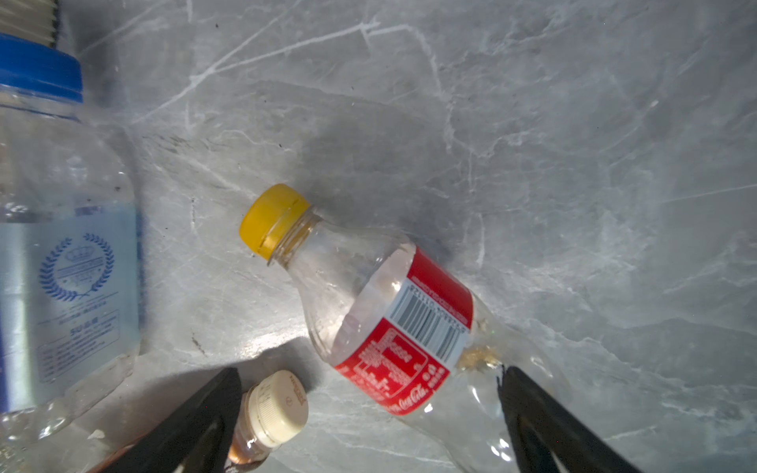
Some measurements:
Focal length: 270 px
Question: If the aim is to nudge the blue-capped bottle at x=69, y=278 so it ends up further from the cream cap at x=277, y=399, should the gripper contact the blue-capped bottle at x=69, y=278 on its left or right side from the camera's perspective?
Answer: right

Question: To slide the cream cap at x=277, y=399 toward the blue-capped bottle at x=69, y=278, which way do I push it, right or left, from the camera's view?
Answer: left

